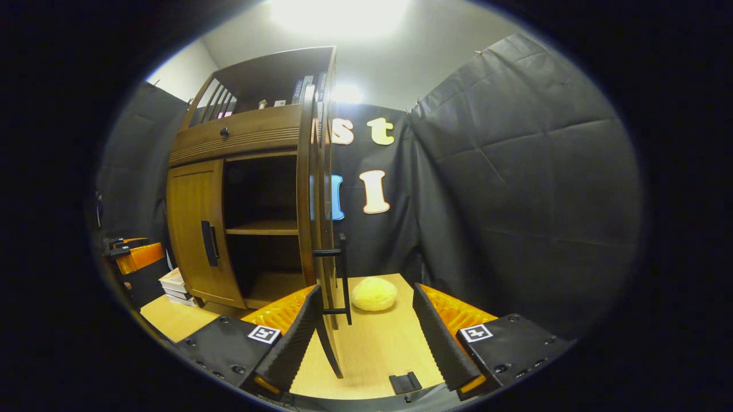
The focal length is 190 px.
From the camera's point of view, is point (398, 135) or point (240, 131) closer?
point (240, 131)

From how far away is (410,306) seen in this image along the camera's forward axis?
0.61 meters

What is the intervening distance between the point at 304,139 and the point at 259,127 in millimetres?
370

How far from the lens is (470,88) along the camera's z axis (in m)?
0.60

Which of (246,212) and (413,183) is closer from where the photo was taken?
(246,212)

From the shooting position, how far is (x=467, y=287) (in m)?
0.72

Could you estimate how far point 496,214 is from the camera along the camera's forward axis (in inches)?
21.86

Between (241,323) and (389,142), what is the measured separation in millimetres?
1410

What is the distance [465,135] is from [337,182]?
2.720 ft

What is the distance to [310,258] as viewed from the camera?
0.16 m

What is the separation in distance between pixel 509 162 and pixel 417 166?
2.426 ft

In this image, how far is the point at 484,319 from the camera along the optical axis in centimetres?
7.2

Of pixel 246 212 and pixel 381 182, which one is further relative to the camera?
pixel 381 182

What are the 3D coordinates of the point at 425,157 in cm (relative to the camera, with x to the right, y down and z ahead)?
(37.1, -38.7, 109.9)

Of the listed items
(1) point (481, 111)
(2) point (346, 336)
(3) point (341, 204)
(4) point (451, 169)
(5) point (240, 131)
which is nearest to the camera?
(5) point (240, 131)

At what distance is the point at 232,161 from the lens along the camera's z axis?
38.3cm

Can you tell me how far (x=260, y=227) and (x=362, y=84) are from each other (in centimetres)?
160.9

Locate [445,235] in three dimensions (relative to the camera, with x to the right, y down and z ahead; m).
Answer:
(0.411, 0.151, 0.904)

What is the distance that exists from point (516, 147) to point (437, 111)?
2.153 feet

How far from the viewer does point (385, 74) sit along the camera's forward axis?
1294 millimetres

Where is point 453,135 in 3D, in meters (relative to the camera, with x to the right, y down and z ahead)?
(0.431, -0.427, 0.785)

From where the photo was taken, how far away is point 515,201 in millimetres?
465

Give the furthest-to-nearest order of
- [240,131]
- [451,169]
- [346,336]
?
[451,169]
[346,336]
[240,131]
